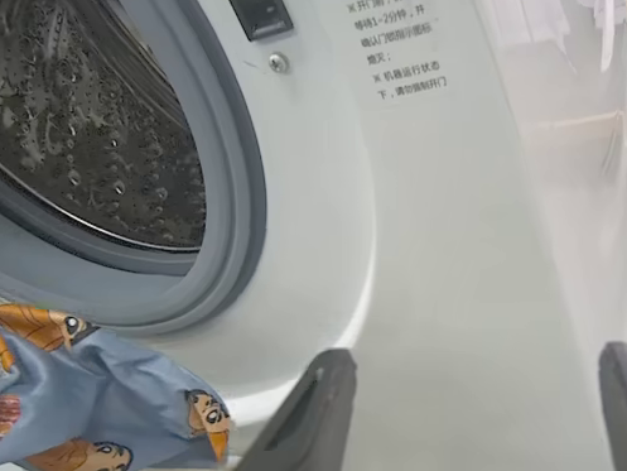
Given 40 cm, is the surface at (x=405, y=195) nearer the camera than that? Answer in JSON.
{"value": true}
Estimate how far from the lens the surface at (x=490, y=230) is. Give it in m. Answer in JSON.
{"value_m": 0.270}
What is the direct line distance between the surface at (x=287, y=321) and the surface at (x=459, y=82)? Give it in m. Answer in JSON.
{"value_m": 0.214}
